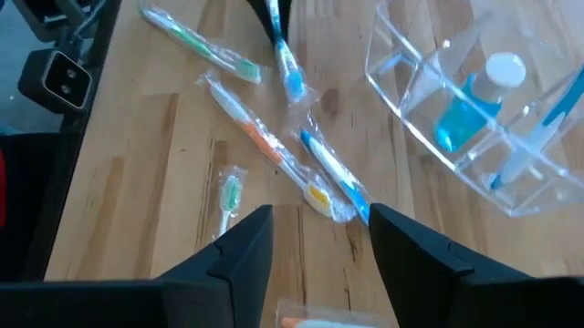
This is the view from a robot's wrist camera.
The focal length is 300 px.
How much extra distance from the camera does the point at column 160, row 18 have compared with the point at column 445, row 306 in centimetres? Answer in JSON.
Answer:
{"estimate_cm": 27.0}
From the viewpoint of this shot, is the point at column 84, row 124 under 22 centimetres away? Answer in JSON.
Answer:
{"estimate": false}
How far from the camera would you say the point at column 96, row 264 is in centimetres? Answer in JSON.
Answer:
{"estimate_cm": 24.8}
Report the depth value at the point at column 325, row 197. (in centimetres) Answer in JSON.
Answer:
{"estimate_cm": 23.2}
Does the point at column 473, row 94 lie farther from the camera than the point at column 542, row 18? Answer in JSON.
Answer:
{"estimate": false}
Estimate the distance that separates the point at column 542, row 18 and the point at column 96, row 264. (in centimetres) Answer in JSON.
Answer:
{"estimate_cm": 48.2}
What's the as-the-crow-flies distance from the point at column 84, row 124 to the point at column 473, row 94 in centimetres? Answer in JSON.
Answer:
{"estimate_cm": 34.9}
